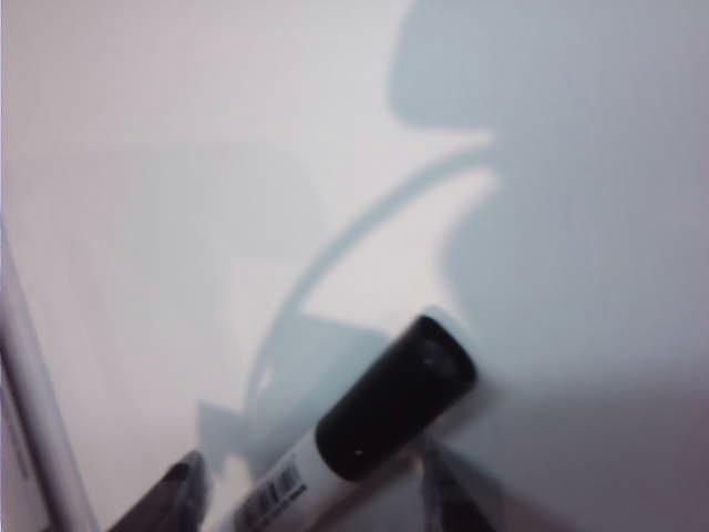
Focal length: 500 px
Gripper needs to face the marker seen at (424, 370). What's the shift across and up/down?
20 mm right / 18 mm up

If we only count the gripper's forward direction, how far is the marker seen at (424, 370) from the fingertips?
6 mm

